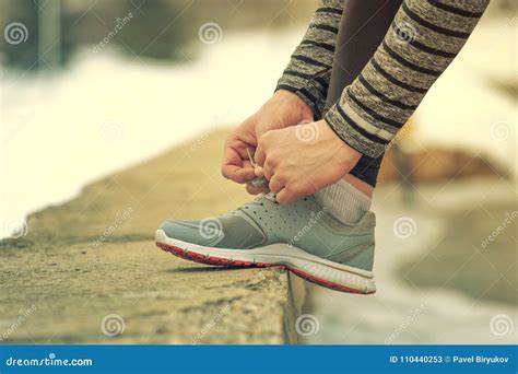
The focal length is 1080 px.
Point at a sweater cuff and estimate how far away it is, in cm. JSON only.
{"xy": [357, 131], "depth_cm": 125.2}
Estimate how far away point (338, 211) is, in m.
1.467
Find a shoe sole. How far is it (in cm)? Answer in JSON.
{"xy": [275, 258], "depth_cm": 146.4}
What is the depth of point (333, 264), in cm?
147.5
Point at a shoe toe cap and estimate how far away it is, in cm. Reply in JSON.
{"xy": [192, 231], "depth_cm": 143.2}
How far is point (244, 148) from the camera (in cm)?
149.3
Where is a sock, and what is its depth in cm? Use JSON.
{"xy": [344, 201], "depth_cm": 145.4}
